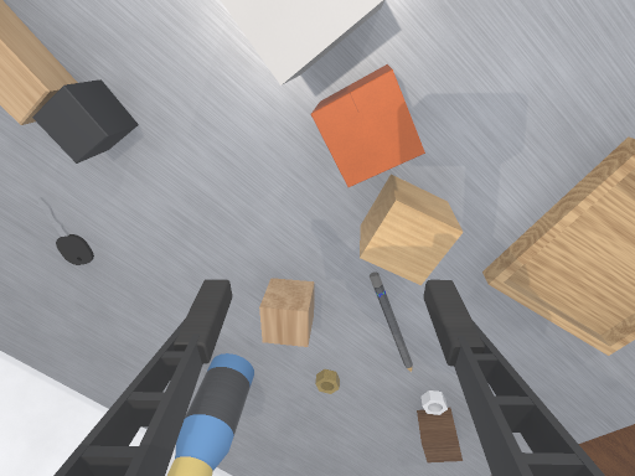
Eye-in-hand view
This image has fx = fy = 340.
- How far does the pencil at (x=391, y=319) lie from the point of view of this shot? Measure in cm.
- About 26.5 cm
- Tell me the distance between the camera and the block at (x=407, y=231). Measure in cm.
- About 18.8 cm
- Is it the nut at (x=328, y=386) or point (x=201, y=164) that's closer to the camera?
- Point (x=201, y=164)
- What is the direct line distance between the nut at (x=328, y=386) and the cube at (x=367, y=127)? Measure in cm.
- About 24.3 cm
